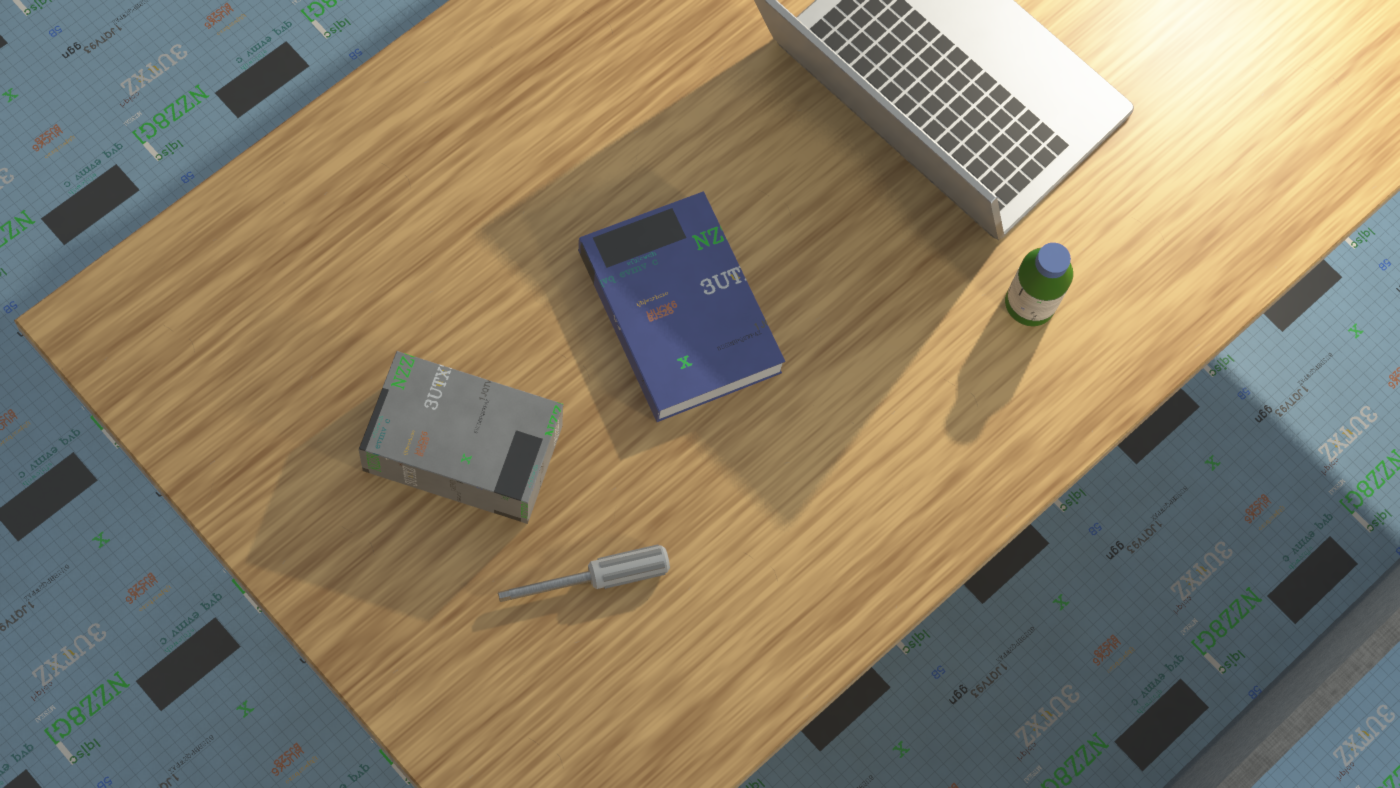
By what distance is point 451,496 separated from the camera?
210.8cm

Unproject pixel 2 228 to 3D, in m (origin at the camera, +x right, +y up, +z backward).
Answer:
(-0.845, 0.201, -2.831)

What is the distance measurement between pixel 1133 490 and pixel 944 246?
2.280ft

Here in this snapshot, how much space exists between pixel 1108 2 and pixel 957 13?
159 millimetres

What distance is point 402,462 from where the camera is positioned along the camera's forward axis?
2.061 metres

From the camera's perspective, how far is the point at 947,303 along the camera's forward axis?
2221mm

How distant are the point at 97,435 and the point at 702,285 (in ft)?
3.037

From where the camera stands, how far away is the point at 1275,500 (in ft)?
9.275

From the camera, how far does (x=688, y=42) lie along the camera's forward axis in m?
2.298

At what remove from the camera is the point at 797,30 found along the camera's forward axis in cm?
210.4

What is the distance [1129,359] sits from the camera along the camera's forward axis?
2214 millimetres

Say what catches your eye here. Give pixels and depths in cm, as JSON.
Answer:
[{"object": "screwdriver", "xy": [603, 572], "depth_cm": 207.7}, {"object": "bottle", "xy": [1039, 285], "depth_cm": 214.4}]

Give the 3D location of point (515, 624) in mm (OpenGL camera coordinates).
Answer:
(-164, -205, -2082)

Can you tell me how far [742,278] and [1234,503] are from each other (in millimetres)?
914

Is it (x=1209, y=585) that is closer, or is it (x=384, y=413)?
(x=384, y=413)

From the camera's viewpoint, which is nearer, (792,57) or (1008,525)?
(1008,525)

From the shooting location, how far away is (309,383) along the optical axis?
7.043 ft

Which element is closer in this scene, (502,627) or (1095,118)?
(502,627)
